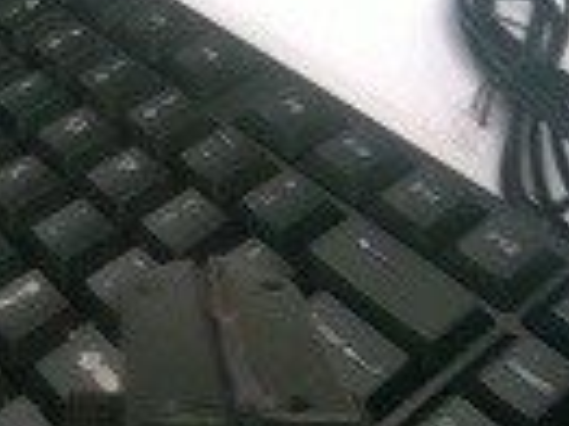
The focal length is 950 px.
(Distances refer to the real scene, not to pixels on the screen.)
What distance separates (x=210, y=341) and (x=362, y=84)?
18.6 cm

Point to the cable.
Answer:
(549,93)

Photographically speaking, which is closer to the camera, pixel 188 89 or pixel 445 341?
pixel 445 341

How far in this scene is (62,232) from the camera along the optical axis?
0.625 ft

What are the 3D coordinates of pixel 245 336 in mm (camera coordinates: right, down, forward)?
(-4, 12, 90)

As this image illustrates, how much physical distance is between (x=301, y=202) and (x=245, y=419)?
125 mm

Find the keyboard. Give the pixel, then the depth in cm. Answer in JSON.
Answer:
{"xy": [67, 119], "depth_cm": 21.5}

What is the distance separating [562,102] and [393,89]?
45 mm

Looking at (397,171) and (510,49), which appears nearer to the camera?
(397,171)

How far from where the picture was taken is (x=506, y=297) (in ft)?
0.615

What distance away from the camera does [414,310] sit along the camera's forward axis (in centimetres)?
18.2

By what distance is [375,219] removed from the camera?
20.4cm

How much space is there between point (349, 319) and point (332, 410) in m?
0.103

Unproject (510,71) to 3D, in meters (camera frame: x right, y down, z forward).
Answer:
(0.056, -0.035, 0.257)

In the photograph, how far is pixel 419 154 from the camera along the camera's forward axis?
0.215m

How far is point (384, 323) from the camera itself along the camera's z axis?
18.2 centimetres

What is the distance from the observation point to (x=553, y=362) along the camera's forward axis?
0.578ft

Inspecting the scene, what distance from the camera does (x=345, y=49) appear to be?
27.9cm
